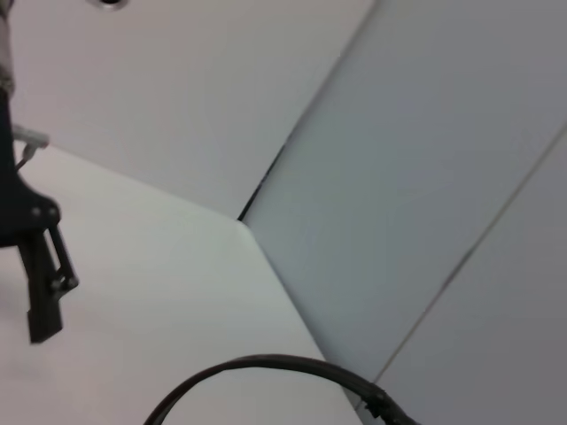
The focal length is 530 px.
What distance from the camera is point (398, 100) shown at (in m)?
0.672

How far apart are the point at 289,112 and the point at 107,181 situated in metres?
0.282

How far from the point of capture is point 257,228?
847 mm

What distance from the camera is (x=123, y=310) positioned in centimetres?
48.7

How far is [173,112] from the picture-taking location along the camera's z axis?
2.465 ft

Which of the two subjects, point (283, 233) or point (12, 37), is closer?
point (12, 37)

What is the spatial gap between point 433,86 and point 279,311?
327 mm

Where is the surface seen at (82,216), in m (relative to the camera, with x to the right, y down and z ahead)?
(-0.229, 0.003, 0.599)

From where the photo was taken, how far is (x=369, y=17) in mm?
776

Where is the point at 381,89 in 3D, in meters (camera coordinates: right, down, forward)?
(0.121, -0.163, 0.706)

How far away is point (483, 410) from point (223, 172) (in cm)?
50.8

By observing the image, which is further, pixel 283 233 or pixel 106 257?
pixel 283 233

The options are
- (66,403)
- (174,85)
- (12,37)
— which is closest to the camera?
(66,403)

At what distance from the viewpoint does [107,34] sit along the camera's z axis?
0.674m

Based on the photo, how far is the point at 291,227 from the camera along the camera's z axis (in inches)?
30.37

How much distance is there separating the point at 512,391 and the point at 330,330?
239mm

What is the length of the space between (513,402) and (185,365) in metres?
0.275

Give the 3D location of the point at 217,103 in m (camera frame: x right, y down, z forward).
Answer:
(-0.103, -0.158, 0.766)

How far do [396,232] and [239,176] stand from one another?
1.040 ft

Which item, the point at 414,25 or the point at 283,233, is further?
the point at 283,233

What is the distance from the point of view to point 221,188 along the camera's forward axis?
83.8 cm

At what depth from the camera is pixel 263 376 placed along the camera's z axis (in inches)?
20.40

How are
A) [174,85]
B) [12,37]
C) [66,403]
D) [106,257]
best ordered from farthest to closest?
[174,85], [12,37], [106,257], [66,403]
